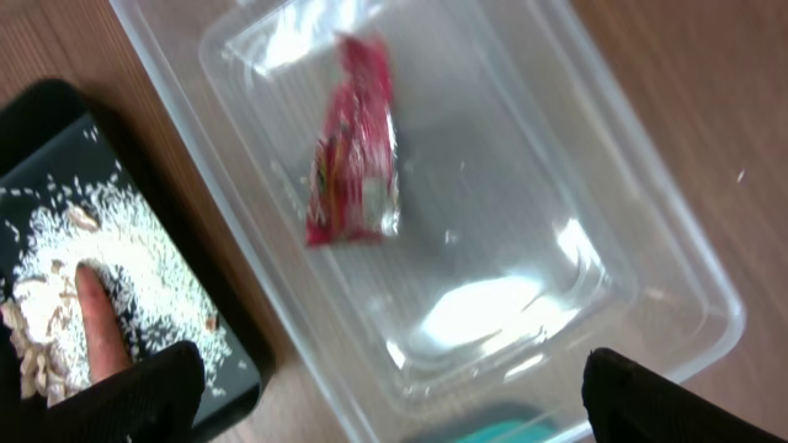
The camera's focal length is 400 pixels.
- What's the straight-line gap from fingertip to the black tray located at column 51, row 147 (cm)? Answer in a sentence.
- The straight-line distance between the gripper tips and the black tray is 35.6 cm.
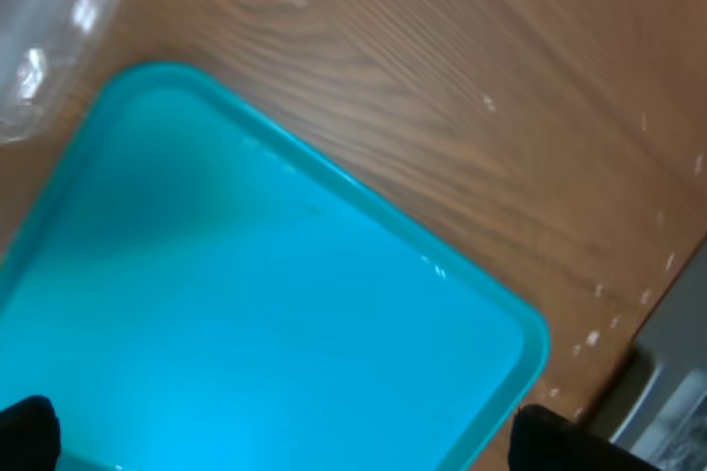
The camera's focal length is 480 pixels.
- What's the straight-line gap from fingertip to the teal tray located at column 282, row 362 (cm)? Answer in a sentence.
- The straight-line distance between the gripper tips and the teal tray is 28.3 cm.
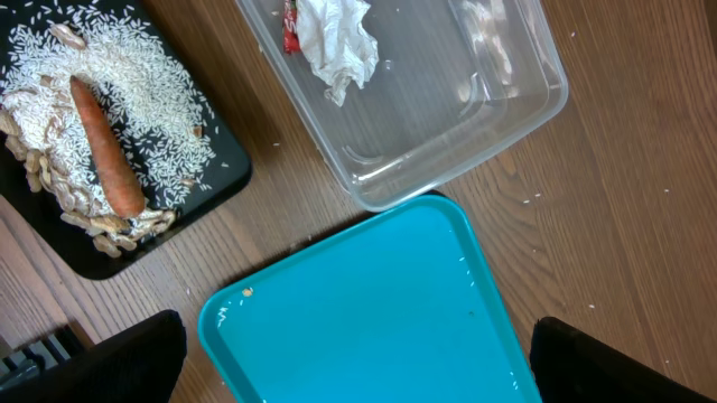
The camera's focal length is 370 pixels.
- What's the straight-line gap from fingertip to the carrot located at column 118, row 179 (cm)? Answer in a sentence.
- The straight-line distance between the gripper tips and the carrot is 30.5 cm.
